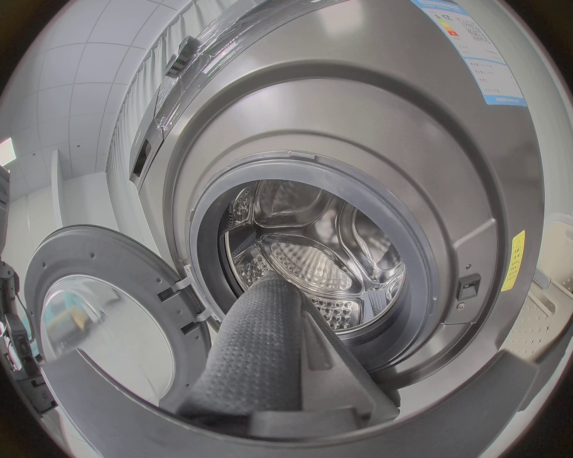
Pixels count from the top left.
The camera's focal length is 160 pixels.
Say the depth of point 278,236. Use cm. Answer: 50.7
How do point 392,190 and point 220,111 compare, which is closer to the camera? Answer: point 392,190
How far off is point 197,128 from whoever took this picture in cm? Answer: 14.3
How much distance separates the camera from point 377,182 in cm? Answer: 9.8
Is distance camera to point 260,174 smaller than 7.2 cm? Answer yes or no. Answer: No.
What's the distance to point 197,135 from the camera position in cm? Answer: 15.0
